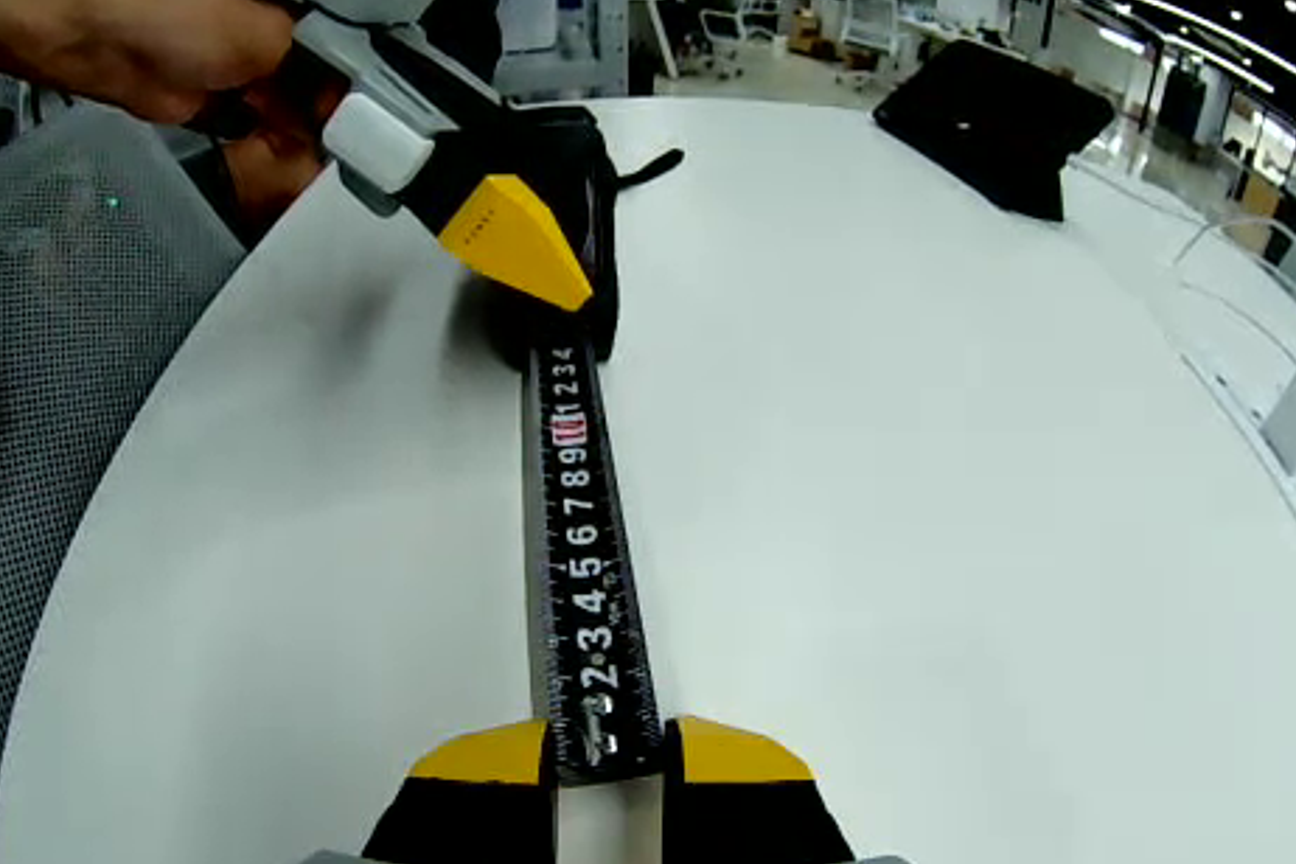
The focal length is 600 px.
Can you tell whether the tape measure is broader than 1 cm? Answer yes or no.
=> yes
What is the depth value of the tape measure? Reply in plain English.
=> It's 11.6 cm away.
